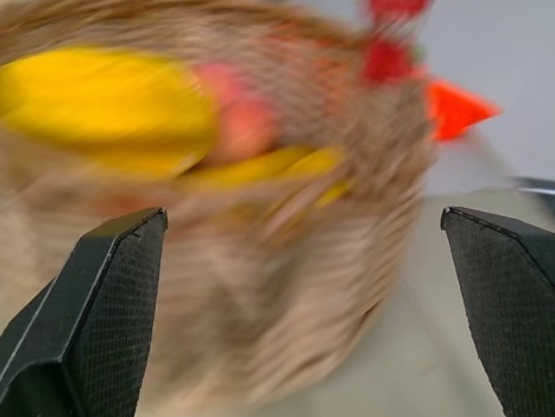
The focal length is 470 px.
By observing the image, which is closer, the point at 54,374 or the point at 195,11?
the point at 54,374

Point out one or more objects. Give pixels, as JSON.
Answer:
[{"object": "basket", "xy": [182, 194]}]

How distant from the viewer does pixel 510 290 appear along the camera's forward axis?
0.259 ft

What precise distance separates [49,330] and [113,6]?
0.258 m

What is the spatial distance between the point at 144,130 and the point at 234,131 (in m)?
0.060

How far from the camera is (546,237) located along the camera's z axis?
7.8cm

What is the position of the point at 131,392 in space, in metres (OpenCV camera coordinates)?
(-0.024, 0.031, 0.077)

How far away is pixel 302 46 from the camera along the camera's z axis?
0.969ft

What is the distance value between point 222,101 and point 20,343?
208 mm

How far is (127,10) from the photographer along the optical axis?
277 millimetres

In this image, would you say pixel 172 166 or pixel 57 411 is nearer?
pixel 57 411

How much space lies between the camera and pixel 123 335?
0.073m

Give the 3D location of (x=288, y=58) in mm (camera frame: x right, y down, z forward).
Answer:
(7, -94, 294)

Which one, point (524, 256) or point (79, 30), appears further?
point (79, 30)

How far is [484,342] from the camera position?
0.089 m

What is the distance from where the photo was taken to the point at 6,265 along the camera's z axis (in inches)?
6.05

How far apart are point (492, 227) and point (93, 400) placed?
0.072 meters

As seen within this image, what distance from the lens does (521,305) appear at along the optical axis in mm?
76
